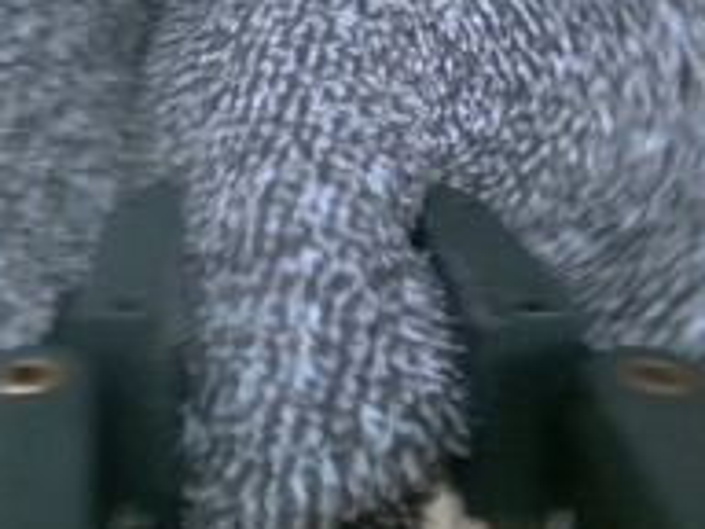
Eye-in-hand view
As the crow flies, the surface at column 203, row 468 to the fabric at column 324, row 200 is 1.2 inches.
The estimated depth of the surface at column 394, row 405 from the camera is 3.1 inches.
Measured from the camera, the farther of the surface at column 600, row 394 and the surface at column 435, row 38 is the surface at column 435, row 38.
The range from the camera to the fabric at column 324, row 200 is 3.3 inches.
